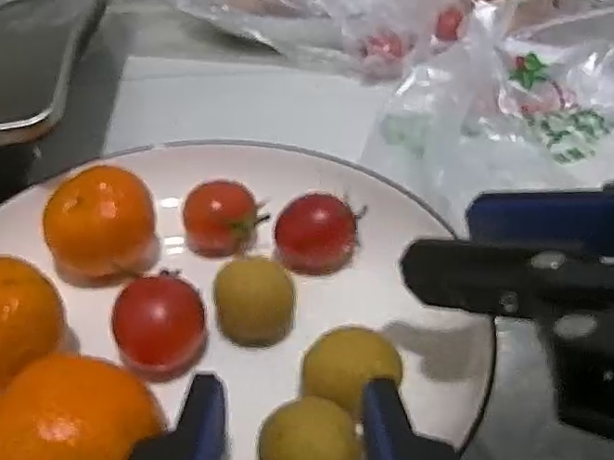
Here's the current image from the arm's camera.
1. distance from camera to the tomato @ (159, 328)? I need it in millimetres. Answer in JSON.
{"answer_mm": 151}
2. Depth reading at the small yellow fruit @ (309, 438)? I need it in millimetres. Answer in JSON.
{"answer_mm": 115}
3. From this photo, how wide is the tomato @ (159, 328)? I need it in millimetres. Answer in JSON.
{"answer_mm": 27}
